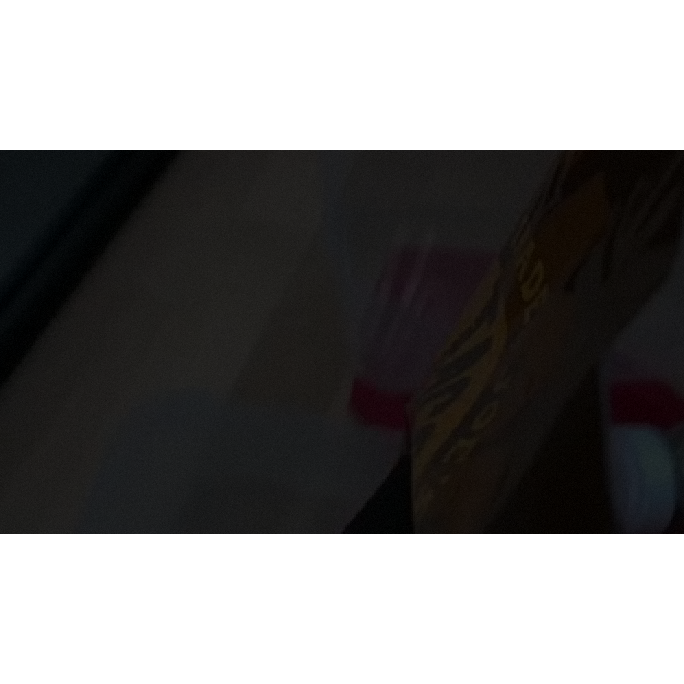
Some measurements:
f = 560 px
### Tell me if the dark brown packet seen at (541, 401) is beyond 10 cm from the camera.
Nope.

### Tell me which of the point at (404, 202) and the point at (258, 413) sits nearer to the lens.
point at (258, 413)

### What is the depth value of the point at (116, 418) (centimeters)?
26.3

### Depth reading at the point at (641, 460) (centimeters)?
20.3

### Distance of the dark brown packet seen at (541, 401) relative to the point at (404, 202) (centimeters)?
28.9

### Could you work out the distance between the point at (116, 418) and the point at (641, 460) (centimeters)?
22.6

